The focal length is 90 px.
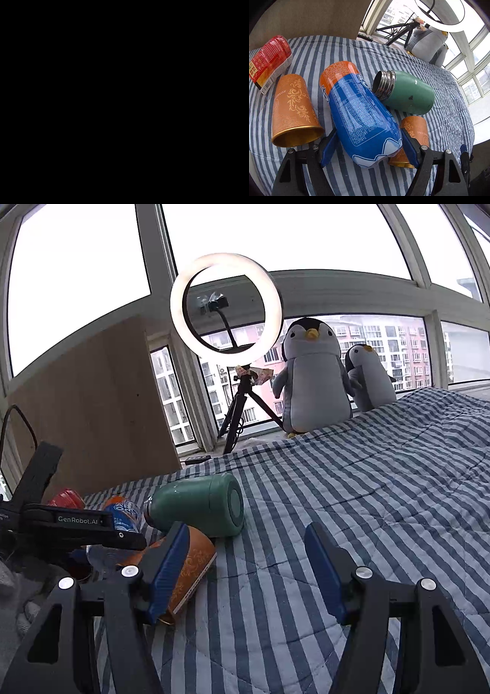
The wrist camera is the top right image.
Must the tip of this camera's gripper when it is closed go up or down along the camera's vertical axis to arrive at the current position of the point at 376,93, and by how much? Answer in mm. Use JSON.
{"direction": "up", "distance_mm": 50}

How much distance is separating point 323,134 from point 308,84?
0.312ft

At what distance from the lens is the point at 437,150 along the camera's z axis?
7.61 inches

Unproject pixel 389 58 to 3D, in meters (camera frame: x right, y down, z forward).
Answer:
(0.065, -0.150, 0.280)

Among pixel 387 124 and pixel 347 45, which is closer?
pixel 387 124

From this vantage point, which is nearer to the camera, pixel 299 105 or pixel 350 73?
pixel 299 105

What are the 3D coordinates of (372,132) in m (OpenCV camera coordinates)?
(0.002, 0.024, 0.074)

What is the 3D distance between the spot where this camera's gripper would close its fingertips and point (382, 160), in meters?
0.069

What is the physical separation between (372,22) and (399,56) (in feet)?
0.651

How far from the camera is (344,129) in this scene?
0.270 ft

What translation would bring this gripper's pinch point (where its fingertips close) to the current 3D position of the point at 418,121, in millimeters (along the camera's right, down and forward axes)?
(82, -3, 9)

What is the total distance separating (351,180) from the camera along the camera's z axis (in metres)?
0.104

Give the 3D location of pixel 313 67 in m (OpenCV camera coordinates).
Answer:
(-0.120, -0.076, 0.161)

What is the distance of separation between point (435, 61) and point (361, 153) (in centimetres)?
66.7

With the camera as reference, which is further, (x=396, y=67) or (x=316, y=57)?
(x=396, y=67)

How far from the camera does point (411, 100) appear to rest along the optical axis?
0.147 m

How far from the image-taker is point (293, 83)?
3.36 inches

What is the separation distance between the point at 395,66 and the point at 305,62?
0.838 ft

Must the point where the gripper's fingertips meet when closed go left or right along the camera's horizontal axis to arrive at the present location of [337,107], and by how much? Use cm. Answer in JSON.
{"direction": "left", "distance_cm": 3.2}

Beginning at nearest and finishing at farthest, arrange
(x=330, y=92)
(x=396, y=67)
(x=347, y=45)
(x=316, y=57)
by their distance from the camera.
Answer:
(x=330, y=92), (x=316, y=57), (x=347, y=45), (x=396, y=67)

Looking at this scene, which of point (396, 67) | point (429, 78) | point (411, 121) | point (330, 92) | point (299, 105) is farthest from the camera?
point (429, 78)

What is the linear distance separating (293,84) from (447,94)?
60.5cm

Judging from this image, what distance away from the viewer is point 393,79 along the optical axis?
0.141m

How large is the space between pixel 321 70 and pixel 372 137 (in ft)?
0.554

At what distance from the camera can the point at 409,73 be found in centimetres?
28.6

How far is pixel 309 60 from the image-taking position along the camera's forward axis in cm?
16.2

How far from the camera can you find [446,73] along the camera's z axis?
1.519 ft
